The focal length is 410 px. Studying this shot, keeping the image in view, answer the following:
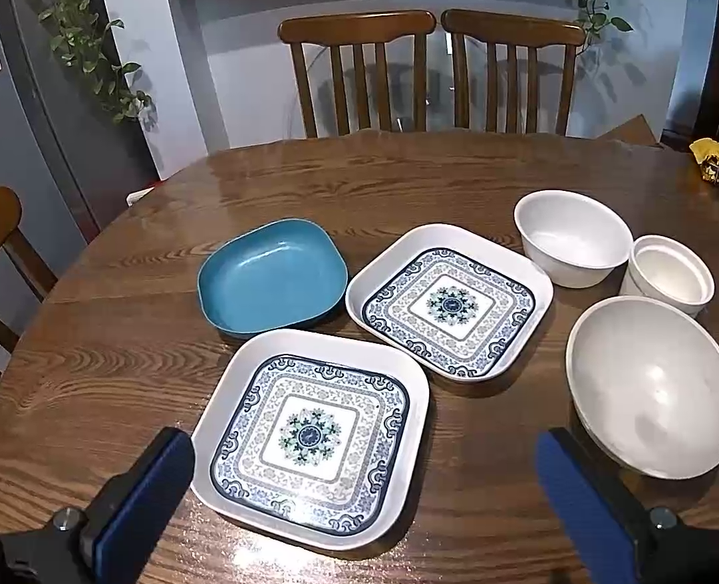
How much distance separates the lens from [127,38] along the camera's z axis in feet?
2.981

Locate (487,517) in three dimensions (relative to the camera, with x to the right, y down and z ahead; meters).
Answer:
(0.074, 0.130, 0.202)

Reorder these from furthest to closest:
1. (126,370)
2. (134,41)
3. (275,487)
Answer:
1. (134,41)
2. (126,370)
3. (275,487)

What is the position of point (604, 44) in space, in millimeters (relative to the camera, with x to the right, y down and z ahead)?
(800, -839, 989)

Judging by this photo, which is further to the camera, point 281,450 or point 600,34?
point 600,34

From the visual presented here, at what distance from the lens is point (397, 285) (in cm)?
33.9

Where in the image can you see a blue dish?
(272, 277)

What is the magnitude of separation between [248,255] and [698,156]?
68.1 centimetres

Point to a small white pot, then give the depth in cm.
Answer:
(671, 277), 26.6 cm

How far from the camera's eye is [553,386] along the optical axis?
0.258m

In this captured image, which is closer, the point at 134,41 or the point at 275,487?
the point at 275,487

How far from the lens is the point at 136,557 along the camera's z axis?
0.066 metres

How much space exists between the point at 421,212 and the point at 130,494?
0.382m

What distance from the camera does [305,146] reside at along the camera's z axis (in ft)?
1.823

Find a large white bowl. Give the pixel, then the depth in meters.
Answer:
[651,386], 0.237 meters

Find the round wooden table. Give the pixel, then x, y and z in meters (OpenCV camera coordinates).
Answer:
(435,180), at (0.087, -0.130, 0.456)

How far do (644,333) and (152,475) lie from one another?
0.304 metres

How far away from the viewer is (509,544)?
18.8 centimetres

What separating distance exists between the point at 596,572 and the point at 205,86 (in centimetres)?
143.3

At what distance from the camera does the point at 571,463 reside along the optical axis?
8.2 cm

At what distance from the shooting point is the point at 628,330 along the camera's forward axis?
0.244m

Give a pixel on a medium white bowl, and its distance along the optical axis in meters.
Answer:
(571,237), 0.353 meters
